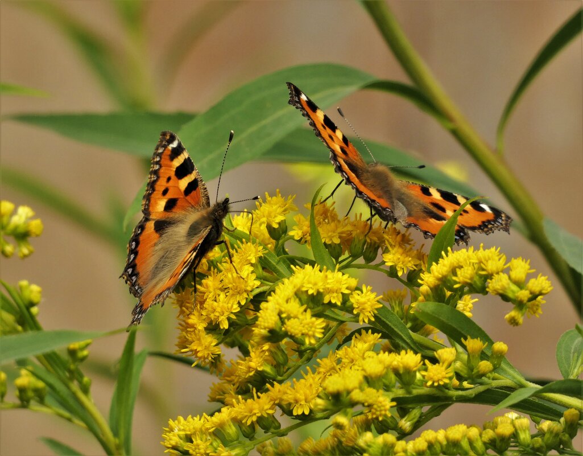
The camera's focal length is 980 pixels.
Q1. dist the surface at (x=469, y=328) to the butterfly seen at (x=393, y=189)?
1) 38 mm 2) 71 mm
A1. 1

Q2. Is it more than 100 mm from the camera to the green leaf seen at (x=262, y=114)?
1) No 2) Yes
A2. 2

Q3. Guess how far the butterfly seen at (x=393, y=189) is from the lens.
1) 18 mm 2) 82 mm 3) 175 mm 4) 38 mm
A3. 3

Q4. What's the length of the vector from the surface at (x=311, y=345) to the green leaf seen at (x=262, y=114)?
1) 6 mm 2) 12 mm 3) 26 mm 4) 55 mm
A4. 4

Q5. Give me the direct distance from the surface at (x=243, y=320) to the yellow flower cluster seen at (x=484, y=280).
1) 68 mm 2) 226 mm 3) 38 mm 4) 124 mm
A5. 3

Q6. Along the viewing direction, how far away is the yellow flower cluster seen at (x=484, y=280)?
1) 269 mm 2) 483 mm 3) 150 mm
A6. 3

